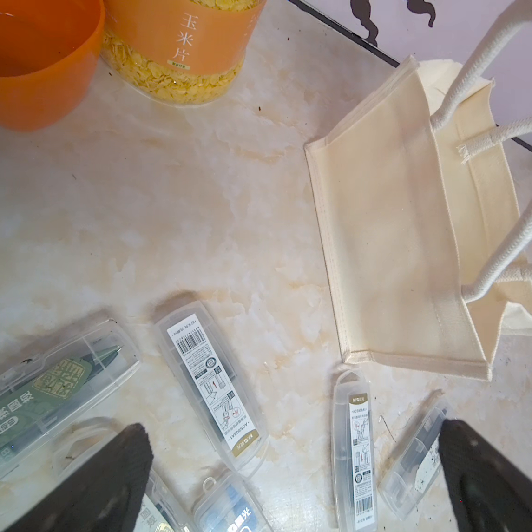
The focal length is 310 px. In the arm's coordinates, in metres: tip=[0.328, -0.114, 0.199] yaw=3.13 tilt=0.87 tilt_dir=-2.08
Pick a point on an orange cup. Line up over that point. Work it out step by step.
Orange cup: pixel (10, 55)
Going straight down, the gripper lands at: (181, 392)
Error right in the picture ≈ -0.146 m
Error up in the picture ≈ 0.232 m
Picture right, in the arm's axes = (cos(yaw), sin(yaw)) = (cos(3.13), sin(3.13)) = (-1.000, 0.012)
Picture up, in the arm's axes = (-sin(yaw), cos(yaw)) = (-0.012, -1.000)
Move = error right * picture right + error up * picture up = -0.146 * (-1.000, 0.012) + 0.232 * (-0.012, -1.000) = (0.143, -0.234) m
Target = tip + move = (0.328, -0.114) + (0.143, -0.234) = (0.471, -0.348) m
Distance to move = sqrt(0.143^2 + (-0.234)^2) = 0.274 m
Lined up before moving (within 0.02 m)? 0.274 >= 0.02, so no
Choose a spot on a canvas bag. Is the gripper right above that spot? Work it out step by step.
Canvas bag: pixel (425, 231)
Going straight down, the gripper lands at: (181, 392)
Error right in the picture ≈ 0.150 m
Error up in the picture ≈ 0.112 m
Picture right, in the arm's axes = (cos(yaw), sin(yaw)) = (cos(3.13), sin(3.13)) = (-1.000, 0.012)
Picture up, in the arm's axes = (-sin(yaw), cos(yaw)) = (-0.012, -1.000)
Move = error right * picture right + error up * picture up = 0.150 * (-1.000, 0.012) + 0.112 * (-0.012, -1.000) = (-0.151, -0.110) m
Target = tip + move = (0.328, -0.114) + (-0.151, -0.110) = (0.177, -0.224) m
Distance to move = sqrt((-0.151)^2 + (-0.110)^2) = 0.187 m
Lined up (within 0.02 m)? 0.187 >= 0.02, so no
